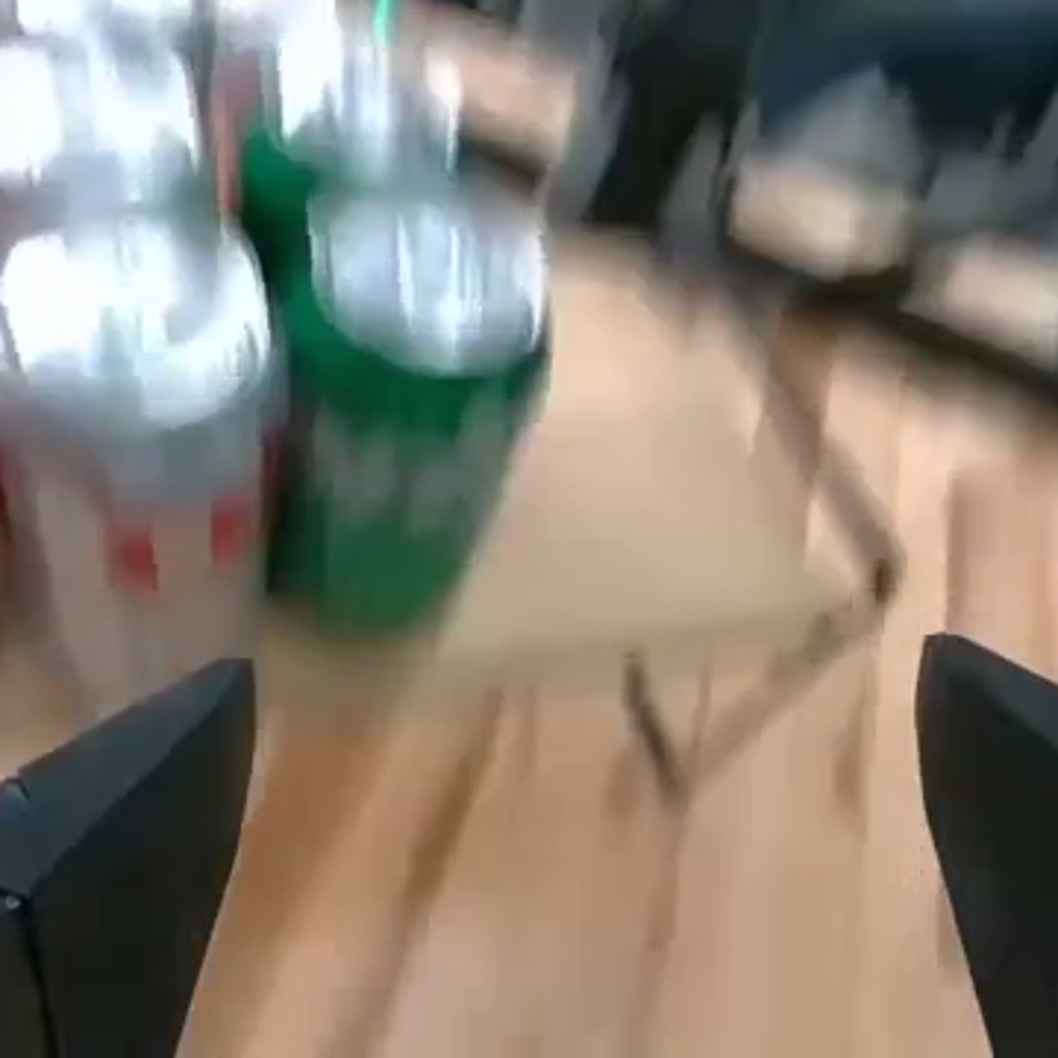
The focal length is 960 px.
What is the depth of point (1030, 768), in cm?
8.0
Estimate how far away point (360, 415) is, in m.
0.208
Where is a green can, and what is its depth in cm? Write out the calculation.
Location: (360, 116)
Edges: (242, 157), (454, 157)
Size in pixels = 454 - 242 = 212 px
True size ≈ 5.4 cm
Distance = focal length * true size / size in pixels = 960 * 5.4 / 212 = 24.5 cm
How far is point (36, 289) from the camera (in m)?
0.185
